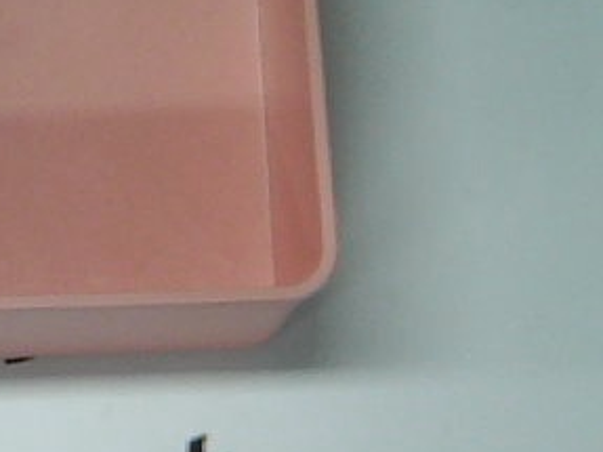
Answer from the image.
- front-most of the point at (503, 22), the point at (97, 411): the point at (97, 411)
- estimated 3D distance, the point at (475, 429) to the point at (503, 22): 16.0 centimetres
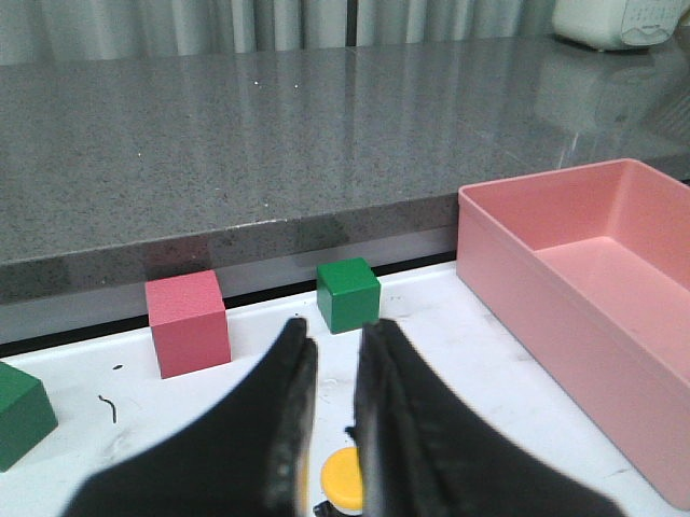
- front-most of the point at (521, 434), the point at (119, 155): the point at (521, 434)
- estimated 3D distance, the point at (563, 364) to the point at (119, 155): 50.5 centimetres
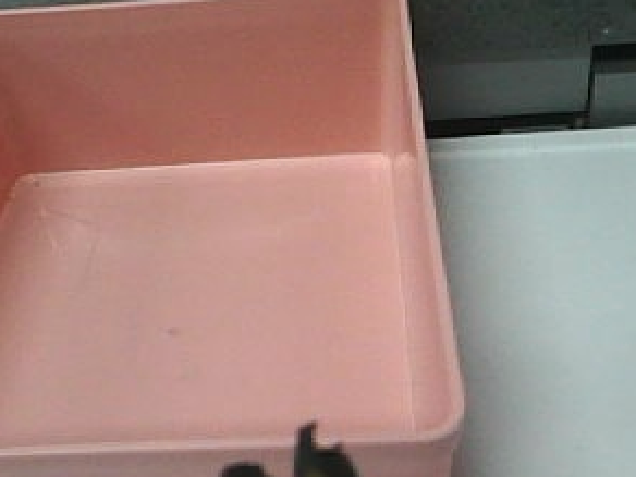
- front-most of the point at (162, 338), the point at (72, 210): the point at (162, 338)
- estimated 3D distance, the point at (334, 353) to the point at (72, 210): 18.9 centimetres
